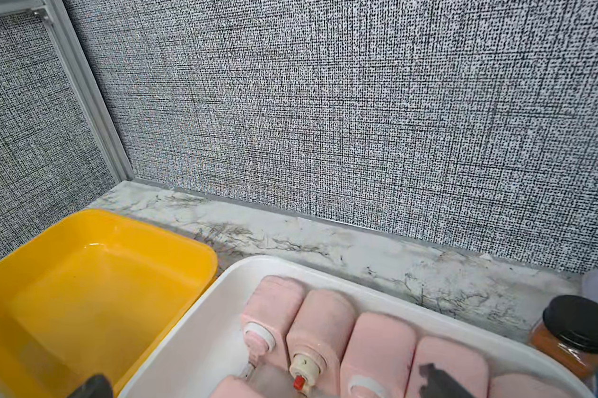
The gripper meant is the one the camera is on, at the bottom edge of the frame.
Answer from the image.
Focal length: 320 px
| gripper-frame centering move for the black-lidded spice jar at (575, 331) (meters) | right 0.239; down 0.098 |
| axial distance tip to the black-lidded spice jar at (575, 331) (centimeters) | 12.2 |
